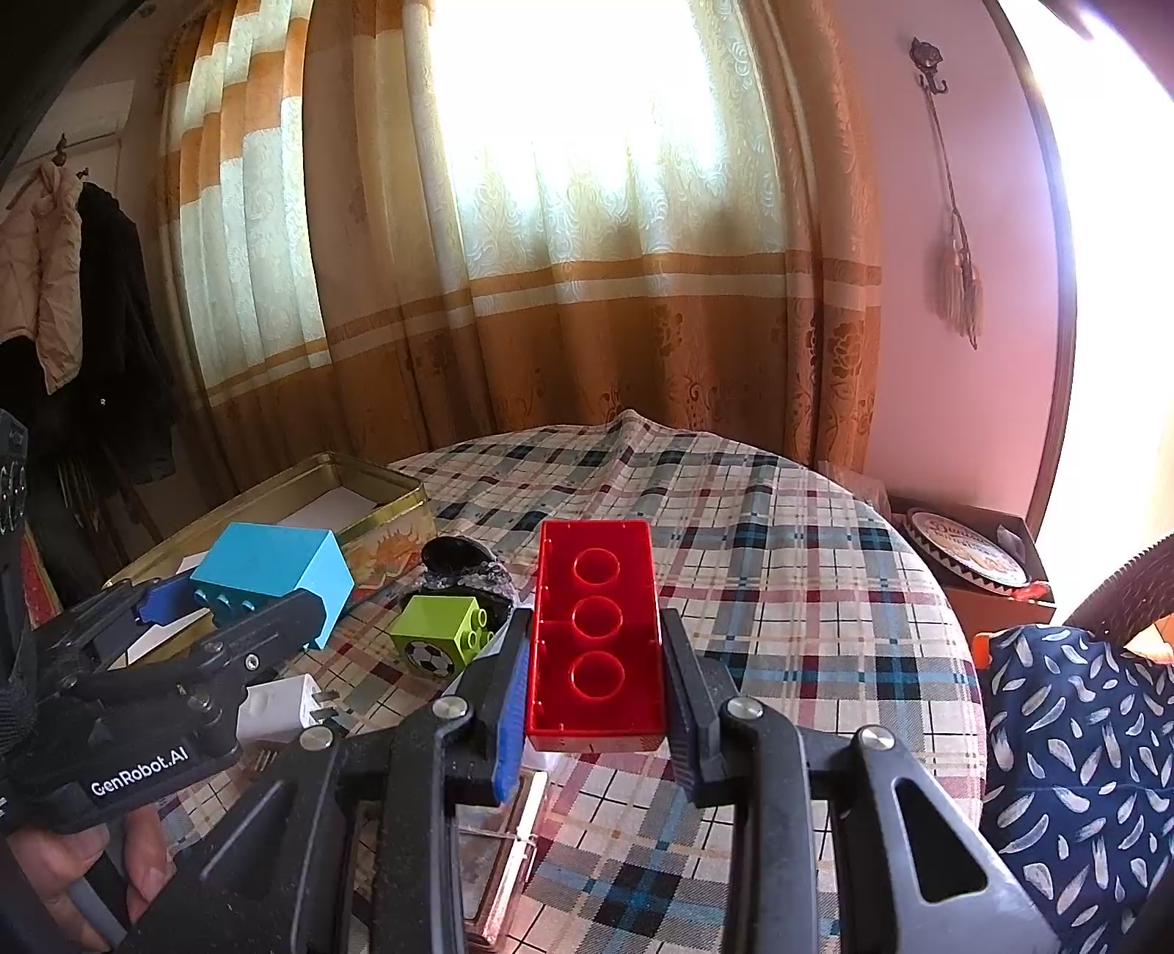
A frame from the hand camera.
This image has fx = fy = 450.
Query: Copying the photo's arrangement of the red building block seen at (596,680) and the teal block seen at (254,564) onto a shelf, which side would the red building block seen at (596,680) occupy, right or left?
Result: right
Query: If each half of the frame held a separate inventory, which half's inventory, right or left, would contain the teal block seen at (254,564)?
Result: left
